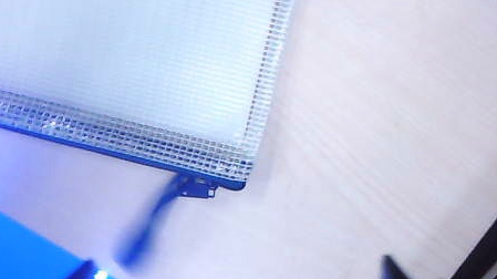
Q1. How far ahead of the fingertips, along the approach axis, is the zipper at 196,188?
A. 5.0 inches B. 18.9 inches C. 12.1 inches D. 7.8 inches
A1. A

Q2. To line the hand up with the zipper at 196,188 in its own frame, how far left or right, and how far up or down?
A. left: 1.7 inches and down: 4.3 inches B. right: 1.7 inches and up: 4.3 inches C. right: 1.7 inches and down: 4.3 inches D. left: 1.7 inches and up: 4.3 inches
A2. A

